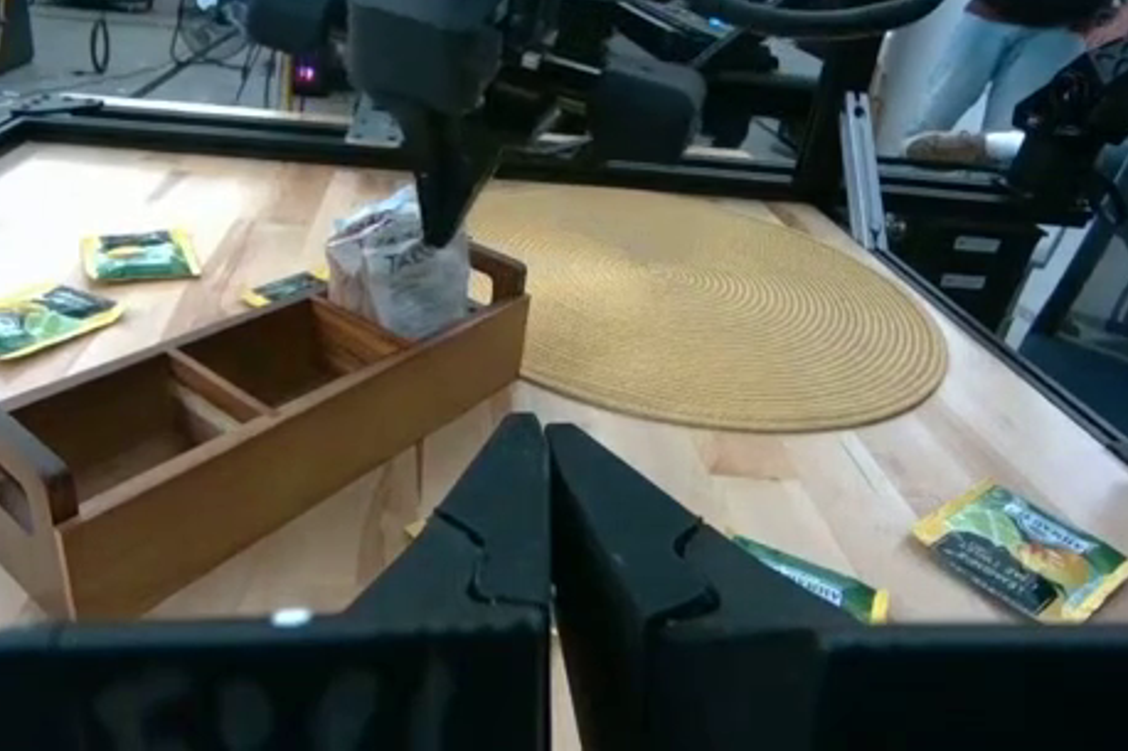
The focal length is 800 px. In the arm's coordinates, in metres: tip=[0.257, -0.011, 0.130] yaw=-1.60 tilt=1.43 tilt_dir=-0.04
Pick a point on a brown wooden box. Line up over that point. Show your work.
Brown wooden box: at (240, 419)
Spot straight below the gripper: below the image
Offset right in the image ≈ -0.091 m
Offset up in the image ≈ 0.161 m
Image right, in the arm's axes = (cos(yaw), sin(yaw)) = (cos(-1.60), sin(-1.60)) = (-0.029, -1.000)
Image up, in the arm's axes = (-sin(yaw), cos(yaw)) = (1.000, -0.029)
Move = offset right × image right + offset up × image up = -0.091 × (-0.029, -1.000) + 0.161 × (1.000, -0.029) = (0.164, 0.086) m
New position = tip + move = (0.257, -0.011) + (0.164, 0.086) = (0.421, 0.075) m
Length of the move = √(0.164² + 0.086²) = 0.185 m
Lined up already (within 0.02 m)? 0.185 ≥ 0.02, so no
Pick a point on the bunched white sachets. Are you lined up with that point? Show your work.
Bunched white sachets: at (387, 272)
Spot straight below the gripper: below the image
Offset right in the image ≈ -0.044 m
Offset up in the image ≈ 0.244 m
Image right, in the arm's axes = (cos(yaw), sin(yaw)) = (cos(-1.60), sin(-1.60)) = (-0.029, -1.000)
Image up, in the arm's axes = (-sin(yaw), cos(yaw)) = (1.000, -0.029)
Move = offset right × image right + offset up × image up = -0.044 × (-0.029, -1.000) + 0.244 × (1.000, -0.029) = (0.245, 0.037) m
New position = tip + move = (0.257, -0.011) + (0.245, 0.037) = (0.502, 0.026) m
Length of the move = √(0.245² + 0.037²) = 0.248 m
Lined up (within 0.02 m)? 0.248 ≥ 0.02, so no
